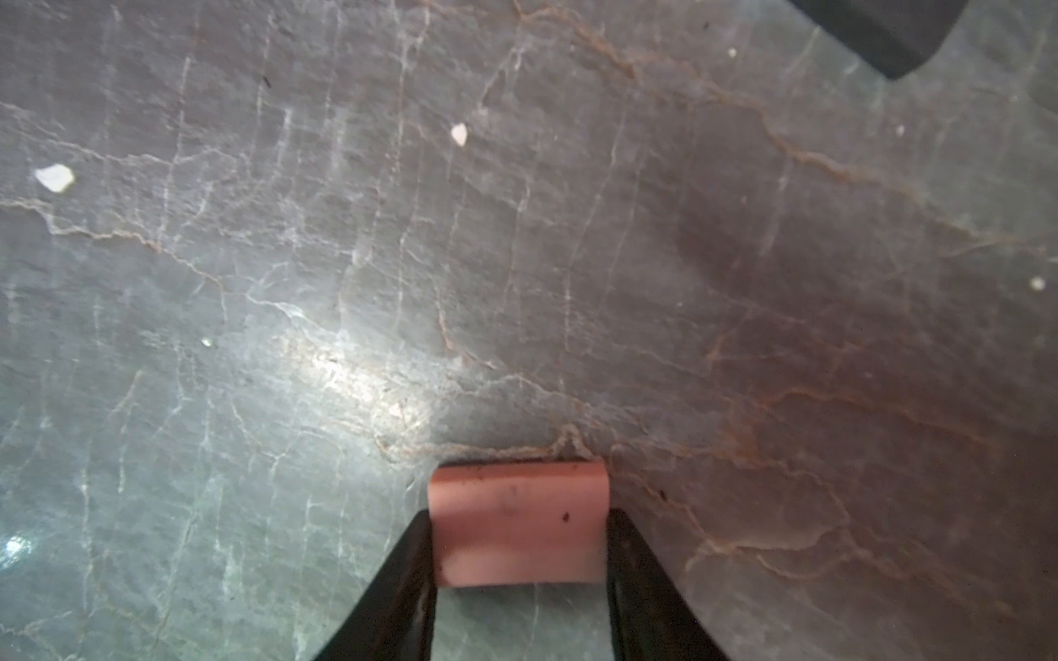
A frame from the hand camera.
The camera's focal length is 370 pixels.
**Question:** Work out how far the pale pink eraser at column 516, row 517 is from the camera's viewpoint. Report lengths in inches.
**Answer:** 3.5

